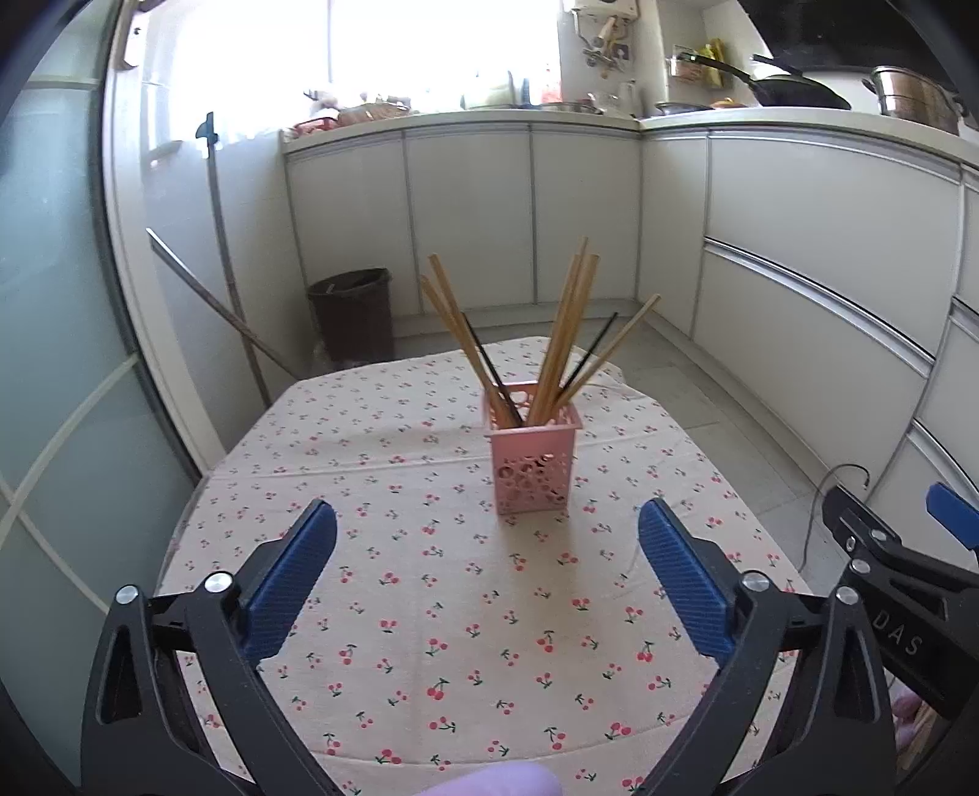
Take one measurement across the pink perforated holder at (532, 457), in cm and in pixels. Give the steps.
True size ≈ 6.7 cm
Edge pixels: (491, 455), (573, 447)
Size in the image = sqrt((573 - 491)^2 + (455 - 447)^2) = 82 px
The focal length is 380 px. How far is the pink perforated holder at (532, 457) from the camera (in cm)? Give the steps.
Depth = focal length * true size / size in the image = 380 * 6.7 / 82 = 31.0 cm
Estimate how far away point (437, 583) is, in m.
0.28
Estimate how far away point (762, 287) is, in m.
0.69
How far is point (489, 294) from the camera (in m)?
1.29
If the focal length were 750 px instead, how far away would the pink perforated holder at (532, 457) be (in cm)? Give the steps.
Depth = focal length * true size / size in the image = 750 * 6.7 / 82 = 61.3 cm
